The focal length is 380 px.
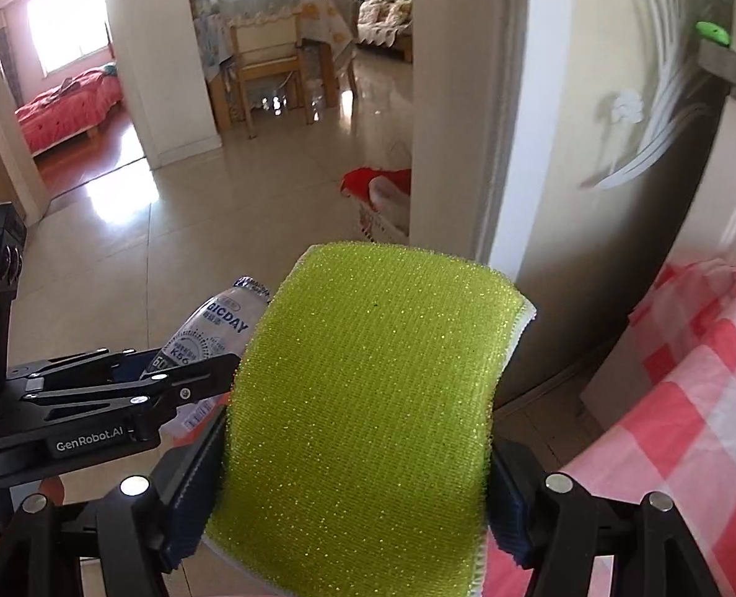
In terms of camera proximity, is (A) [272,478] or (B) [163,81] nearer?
(A) [272,478]

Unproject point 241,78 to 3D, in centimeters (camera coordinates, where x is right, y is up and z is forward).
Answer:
(-68.0, 122.6, 175.7)

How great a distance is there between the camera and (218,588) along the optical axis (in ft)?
1.737

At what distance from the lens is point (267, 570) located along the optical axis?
7.6cm

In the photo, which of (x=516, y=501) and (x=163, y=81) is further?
(x=163, y=81)

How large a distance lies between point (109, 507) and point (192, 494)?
0.021 metres

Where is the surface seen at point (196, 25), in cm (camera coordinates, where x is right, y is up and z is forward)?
(-90.8, 150.9, 151.7)

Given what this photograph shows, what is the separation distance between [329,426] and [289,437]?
0.45 inches

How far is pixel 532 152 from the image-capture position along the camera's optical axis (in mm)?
272

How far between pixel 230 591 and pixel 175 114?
2159 mm

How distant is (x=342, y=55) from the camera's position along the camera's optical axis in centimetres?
215.3

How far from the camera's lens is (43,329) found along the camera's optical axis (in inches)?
40.09

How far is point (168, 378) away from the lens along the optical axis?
5.67 inches

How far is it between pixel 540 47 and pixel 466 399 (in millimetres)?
251

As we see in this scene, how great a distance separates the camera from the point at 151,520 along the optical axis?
0.061 metres

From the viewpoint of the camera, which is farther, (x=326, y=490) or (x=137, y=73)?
(x=137, y=73)

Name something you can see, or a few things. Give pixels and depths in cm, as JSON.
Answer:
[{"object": "green sponge", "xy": [365, 433], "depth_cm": 9.4}]

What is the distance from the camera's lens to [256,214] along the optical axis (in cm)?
141.4
